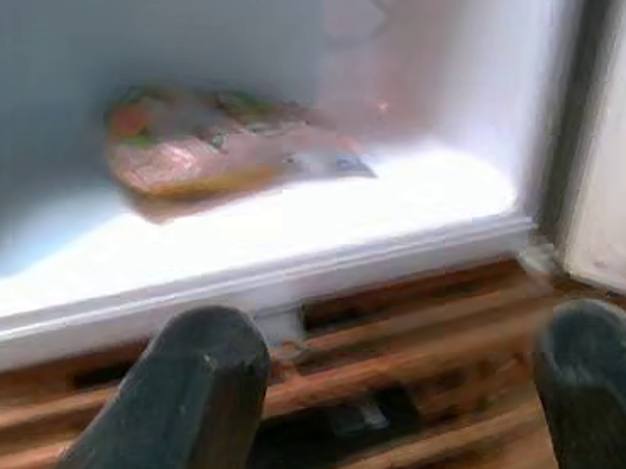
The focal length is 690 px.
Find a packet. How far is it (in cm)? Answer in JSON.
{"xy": [225, 143], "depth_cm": 45.4}
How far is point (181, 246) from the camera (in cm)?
40.8
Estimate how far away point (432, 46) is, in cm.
51.7
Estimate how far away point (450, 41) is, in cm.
49.7
